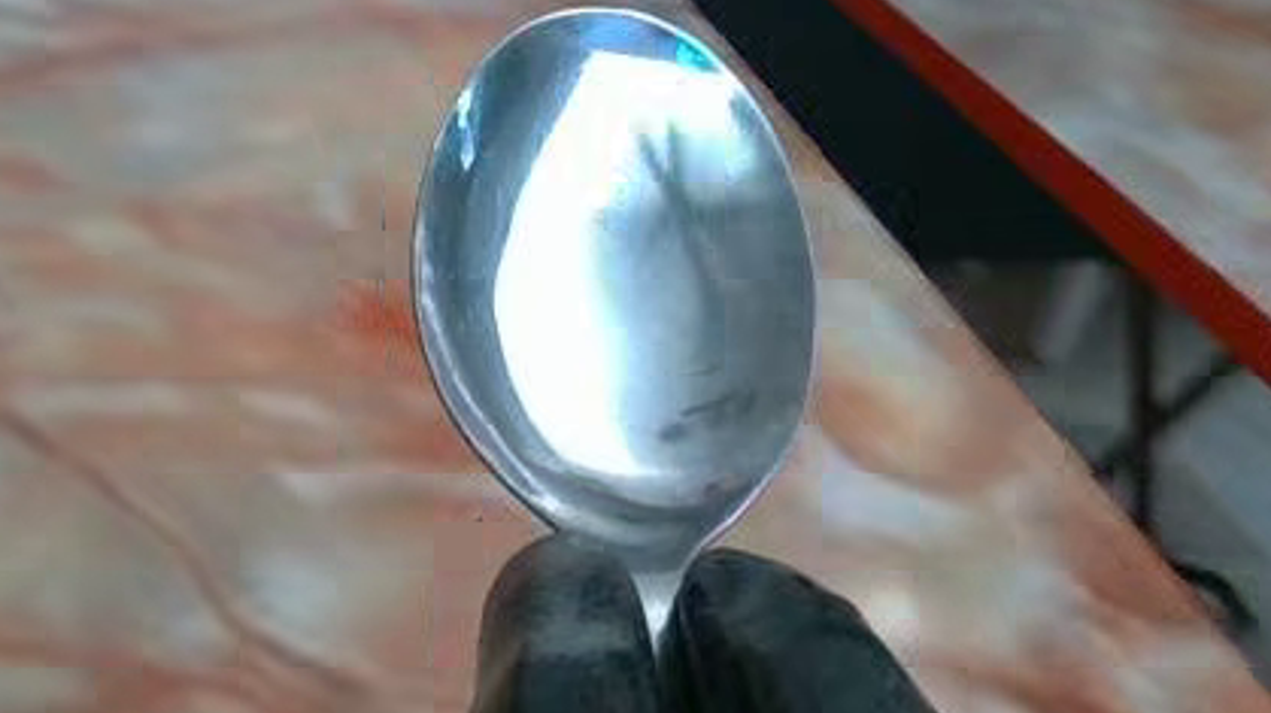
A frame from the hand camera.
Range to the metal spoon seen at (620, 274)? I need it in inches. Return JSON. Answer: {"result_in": 4.6}
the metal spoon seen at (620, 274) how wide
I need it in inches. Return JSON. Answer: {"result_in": 1.8}
